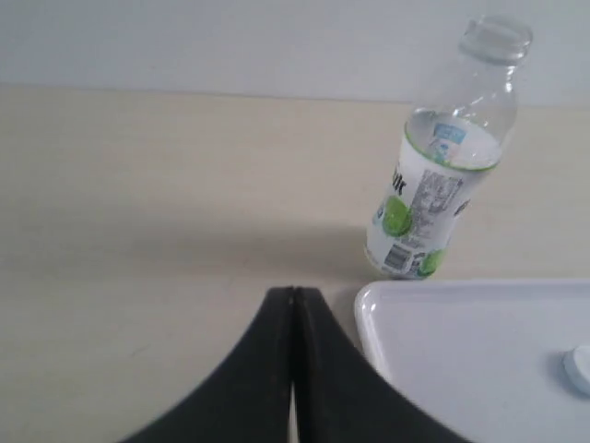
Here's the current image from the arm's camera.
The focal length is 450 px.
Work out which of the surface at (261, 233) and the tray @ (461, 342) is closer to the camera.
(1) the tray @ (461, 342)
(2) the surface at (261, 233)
1
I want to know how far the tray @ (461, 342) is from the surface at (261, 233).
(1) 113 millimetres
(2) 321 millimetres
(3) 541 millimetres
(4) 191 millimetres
4
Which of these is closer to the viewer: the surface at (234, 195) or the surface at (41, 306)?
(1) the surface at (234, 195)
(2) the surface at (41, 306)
2
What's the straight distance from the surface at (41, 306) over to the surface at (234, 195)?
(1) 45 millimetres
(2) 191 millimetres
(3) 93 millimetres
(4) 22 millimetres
2
